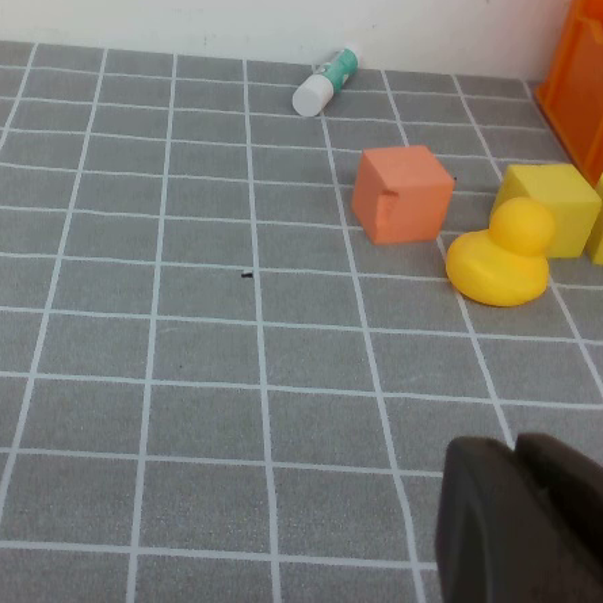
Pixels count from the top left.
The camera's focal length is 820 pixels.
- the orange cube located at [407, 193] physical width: 56 mm
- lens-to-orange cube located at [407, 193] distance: 455 mm
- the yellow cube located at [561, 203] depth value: 439 mm
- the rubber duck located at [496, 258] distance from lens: 424 mm
